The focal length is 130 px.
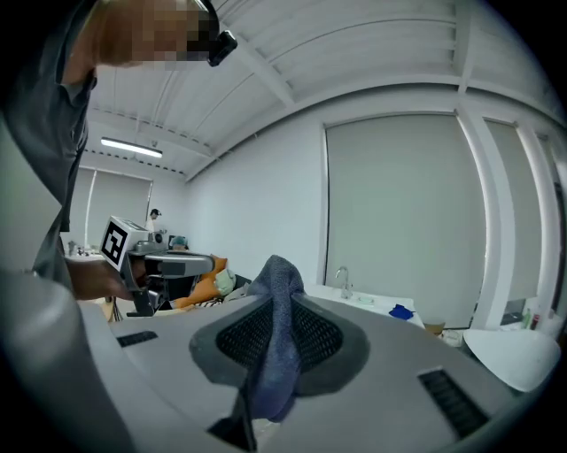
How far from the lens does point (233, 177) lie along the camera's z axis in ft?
6.55

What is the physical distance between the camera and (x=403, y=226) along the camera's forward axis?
2.900ft

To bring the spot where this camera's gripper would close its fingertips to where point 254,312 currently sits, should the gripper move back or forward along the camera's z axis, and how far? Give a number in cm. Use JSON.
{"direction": "back", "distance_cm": 2.6}

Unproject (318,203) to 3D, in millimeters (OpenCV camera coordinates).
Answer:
(314, -237, 1173)

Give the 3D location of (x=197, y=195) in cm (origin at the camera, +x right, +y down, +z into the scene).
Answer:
(-211.2, -85.7, 287.1)

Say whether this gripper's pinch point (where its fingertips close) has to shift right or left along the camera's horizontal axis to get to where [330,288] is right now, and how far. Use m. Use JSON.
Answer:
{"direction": "right", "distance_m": 0.400}

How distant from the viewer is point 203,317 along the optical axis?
60 mm

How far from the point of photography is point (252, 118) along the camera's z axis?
1.56 m

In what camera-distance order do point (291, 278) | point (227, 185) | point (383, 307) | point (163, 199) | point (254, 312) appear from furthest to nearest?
point (163, 199) → point (227, 185) → point (383, 307) → point (291, 278) → point (254, 312)

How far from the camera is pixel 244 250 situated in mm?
1687

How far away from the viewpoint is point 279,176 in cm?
145.4

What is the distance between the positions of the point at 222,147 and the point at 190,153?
3.369 feet

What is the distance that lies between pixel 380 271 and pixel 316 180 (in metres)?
0.99

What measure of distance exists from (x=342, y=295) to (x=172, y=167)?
4539mm

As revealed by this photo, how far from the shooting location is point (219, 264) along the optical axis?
1.80m

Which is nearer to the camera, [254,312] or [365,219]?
[254,312]

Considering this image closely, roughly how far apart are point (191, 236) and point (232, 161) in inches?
80.51

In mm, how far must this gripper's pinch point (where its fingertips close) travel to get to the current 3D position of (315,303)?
35

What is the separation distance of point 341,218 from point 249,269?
47.77 inches

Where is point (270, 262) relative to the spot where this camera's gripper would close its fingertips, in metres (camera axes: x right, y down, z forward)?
(-0.005, -0.024, 0.010)

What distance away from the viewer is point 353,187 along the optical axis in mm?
1152

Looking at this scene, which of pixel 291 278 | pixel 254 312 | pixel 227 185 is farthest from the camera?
pixel 227 185

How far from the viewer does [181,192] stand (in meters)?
3.25

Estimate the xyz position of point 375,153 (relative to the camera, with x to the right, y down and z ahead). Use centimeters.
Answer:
(87.6, -73.6, 103.0)

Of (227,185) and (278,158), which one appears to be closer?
(278,158)

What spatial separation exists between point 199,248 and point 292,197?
7.565 feet

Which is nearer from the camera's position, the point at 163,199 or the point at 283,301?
the point at 283,301
